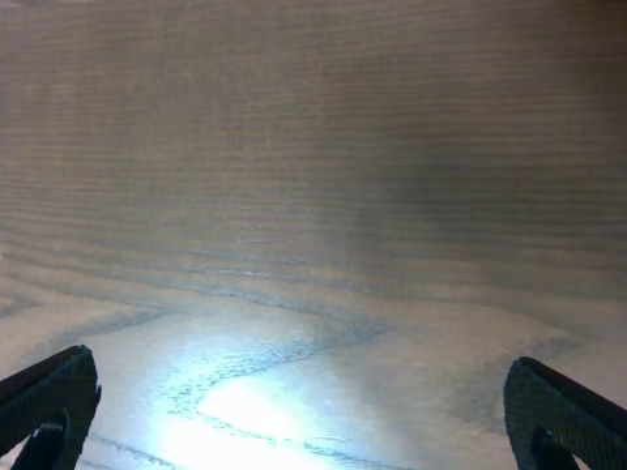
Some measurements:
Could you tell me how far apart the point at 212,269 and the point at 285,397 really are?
0.073 meters.

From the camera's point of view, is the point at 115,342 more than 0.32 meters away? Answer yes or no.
No.

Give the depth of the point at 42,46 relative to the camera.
0.247 meters.

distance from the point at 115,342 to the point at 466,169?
0.200 meters.

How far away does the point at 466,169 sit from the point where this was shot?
0.203 meters.

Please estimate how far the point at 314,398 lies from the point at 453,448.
0.066 meters.

